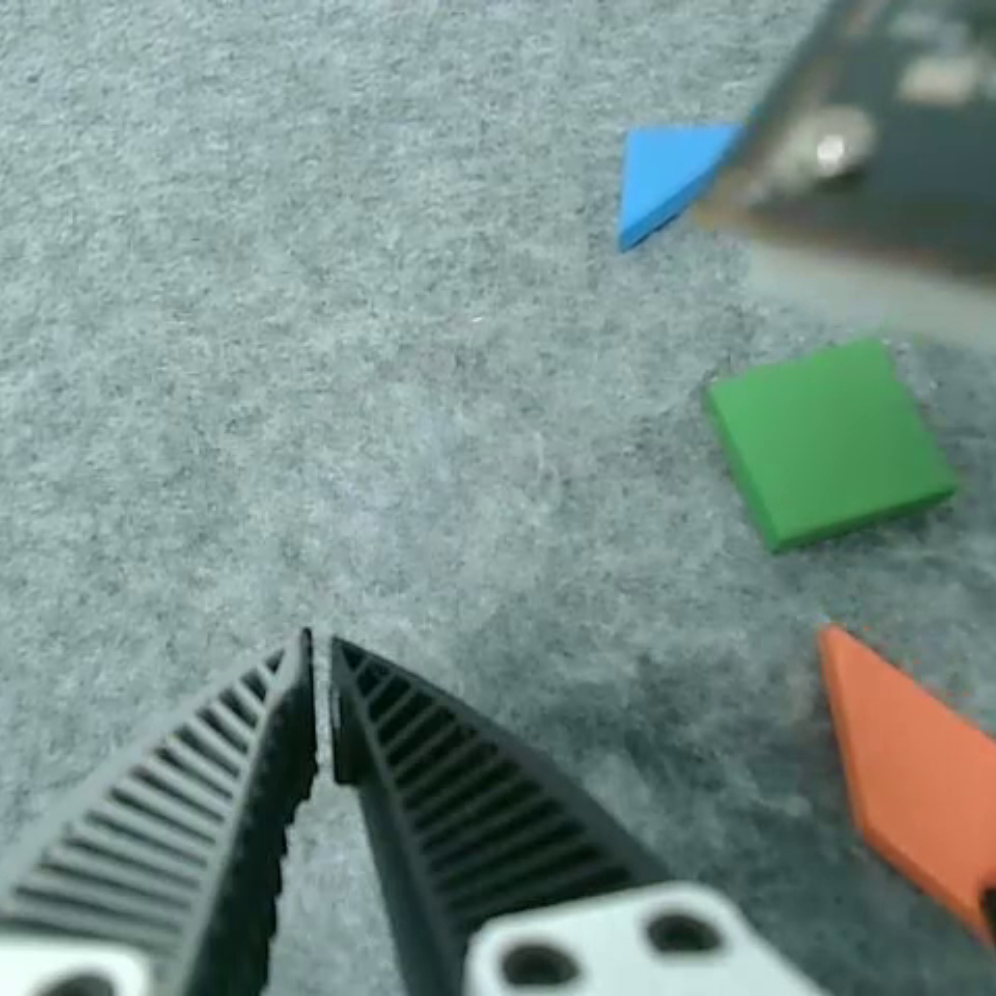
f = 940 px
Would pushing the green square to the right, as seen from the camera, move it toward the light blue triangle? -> no
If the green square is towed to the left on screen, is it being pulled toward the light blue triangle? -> yes
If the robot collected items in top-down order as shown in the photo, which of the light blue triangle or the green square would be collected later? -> the green square
